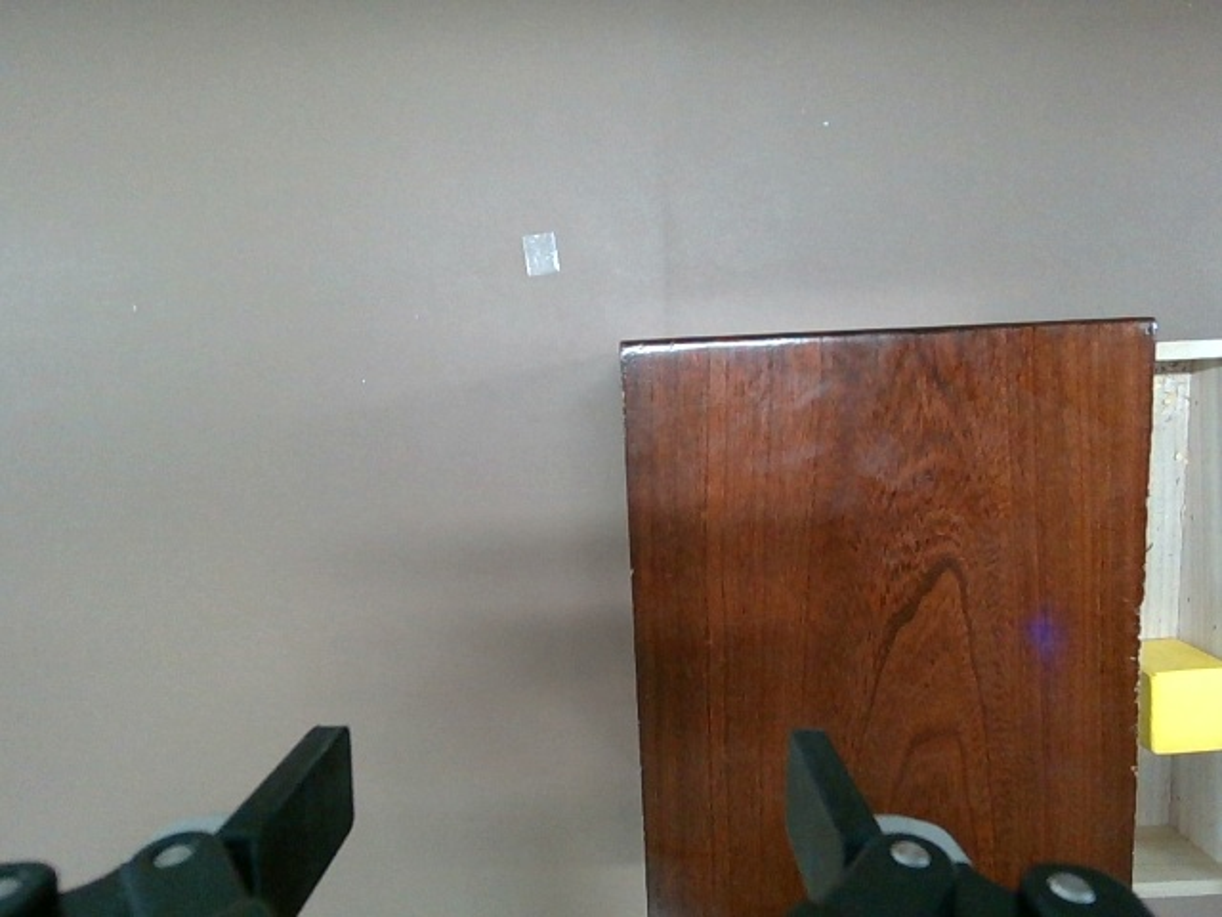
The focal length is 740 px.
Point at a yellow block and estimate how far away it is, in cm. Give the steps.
Location: (1180, 677)
Endpoints: (1180, 642), (1180, 751)
Size in pixels = 751 - 642 = 109 px
Physical size ≈ 6.3 cm
Depth = focal length × physical size / size in pixels = 740 × 6.3 / 109 = 42.8 cm
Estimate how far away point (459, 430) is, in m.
0.571
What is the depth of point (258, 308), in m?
0.561
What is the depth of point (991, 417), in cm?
35.6
